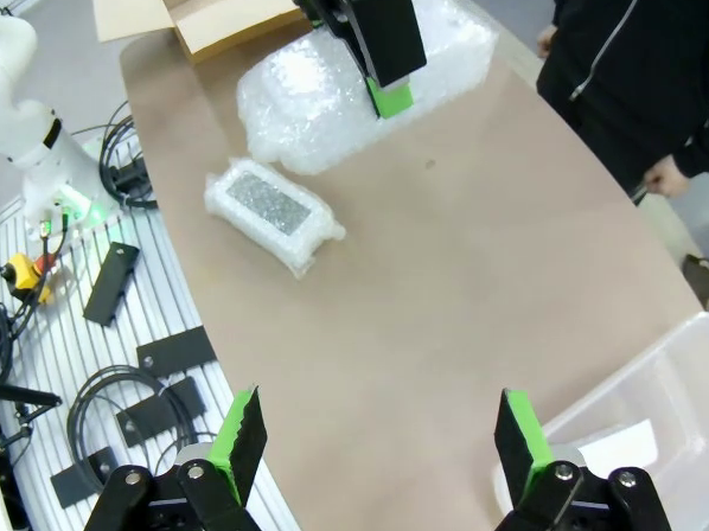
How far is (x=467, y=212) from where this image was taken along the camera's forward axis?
0.531m

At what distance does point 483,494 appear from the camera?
40.0cm

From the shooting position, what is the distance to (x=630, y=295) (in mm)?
456

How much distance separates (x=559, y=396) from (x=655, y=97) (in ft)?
1.600

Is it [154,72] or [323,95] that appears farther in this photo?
[154,72]

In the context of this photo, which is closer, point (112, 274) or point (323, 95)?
point (323, 95)

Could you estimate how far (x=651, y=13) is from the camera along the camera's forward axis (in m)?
0.433

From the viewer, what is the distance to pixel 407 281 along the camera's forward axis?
0.507m

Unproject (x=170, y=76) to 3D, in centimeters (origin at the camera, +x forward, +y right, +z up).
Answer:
(73.4, -35.5, 37.0)

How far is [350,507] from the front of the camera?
41.5cm

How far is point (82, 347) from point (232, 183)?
1.335 ft

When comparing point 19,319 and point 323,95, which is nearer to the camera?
point 323,95

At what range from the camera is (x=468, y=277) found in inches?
19.60

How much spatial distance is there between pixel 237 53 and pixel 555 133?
1.857 feet

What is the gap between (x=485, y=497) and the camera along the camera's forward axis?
0.398 metres

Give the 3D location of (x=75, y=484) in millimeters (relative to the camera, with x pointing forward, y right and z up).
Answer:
(527, -448, -347)

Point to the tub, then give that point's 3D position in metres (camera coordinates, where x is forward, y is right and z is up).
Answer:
(677, 409), at (0.392, 0.386, -0.167)

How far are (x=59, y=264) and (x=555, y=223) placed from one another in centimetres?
83.8
